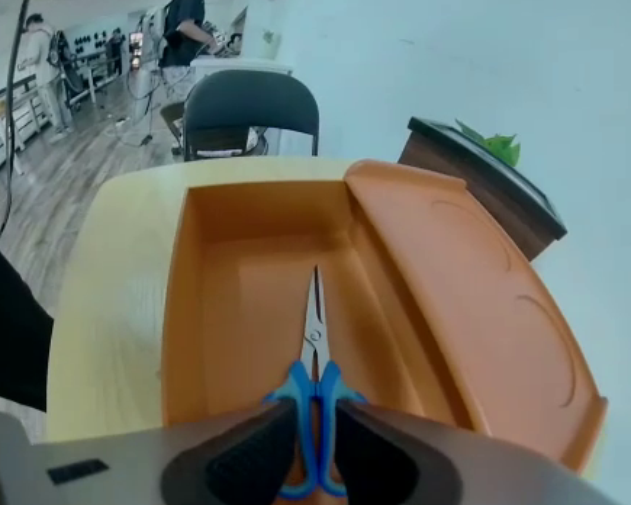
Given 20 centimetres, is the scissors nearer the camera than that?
yes

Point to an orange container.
(189, 314)

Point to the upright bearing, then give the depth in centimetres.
upright bearing not found

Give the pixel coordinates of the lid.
(486, 314)

